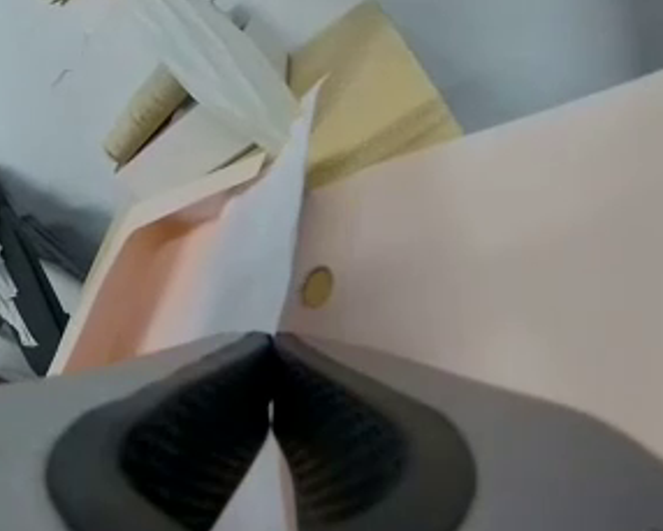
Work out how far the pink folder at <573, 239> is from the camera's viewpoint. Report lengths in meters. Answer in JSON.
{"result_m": 0.157}
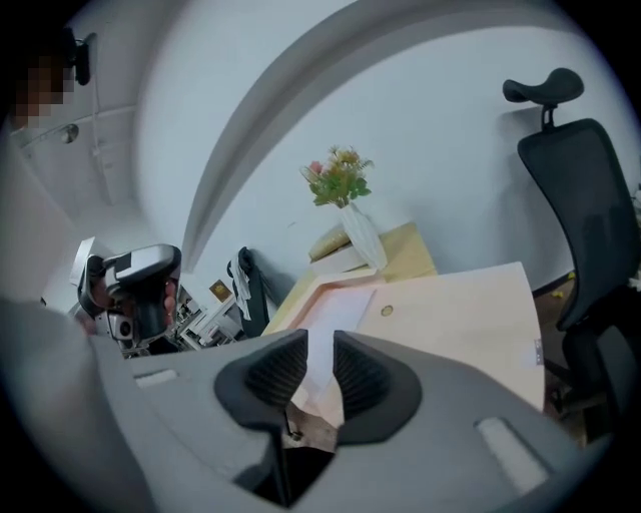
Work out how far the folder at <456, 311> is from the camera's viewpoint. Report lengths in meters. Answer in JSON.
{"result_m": 0.200}
